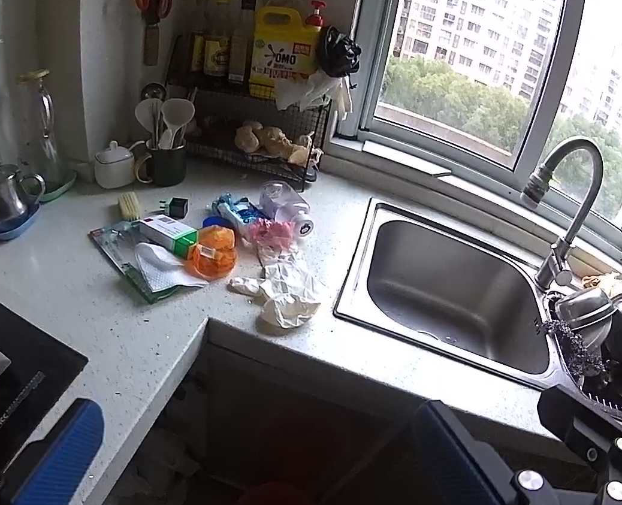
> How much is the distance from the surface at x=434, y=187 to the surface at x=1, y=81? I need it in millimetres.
936 mm or so.
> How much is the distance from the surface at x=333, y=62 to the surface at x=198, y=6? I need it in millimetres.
330 mm or so.
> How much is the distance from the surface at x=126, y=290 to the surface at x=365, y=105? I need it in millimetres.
669 mm or so.
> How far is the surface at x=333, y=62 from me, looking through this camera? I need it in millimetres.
I'd say 633 mm.
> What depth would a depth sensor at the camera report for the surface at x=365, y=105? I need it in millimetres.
Looks like 821 mm.
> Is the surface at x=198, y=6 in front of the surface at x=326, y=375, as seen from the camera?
No.
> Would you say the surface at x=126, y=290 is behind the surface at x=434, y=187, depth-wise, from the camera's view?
No.
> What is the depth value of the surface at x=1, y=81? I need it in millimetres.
Its depth is about 442 mm.
